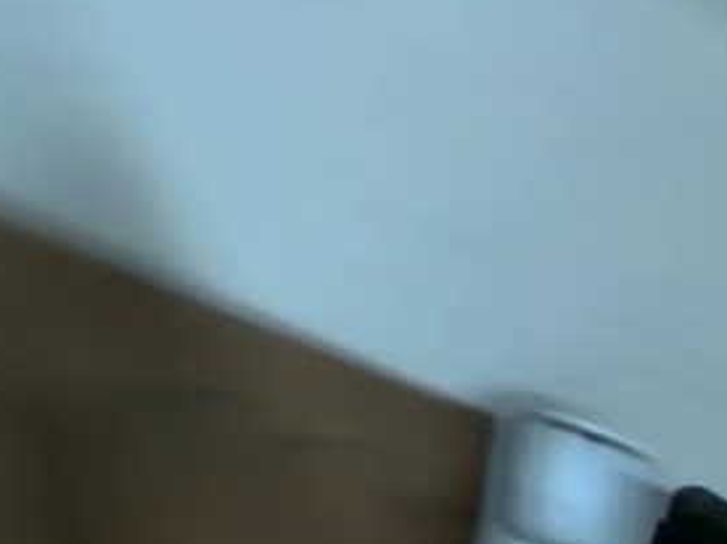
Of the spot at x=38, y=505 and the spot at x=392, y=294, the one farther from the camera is the spot at x=392, y=294.
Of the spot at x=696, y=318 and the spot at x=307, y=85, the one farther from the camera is the spot at x=696, y=318.
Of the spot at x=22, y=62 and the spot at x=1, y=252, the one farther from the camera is the spot at x=1, y=252.
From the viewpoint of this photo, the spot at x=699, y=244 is 0.53 meters away.
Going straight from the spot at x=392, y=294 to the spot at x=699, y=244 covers 0.19 meters.
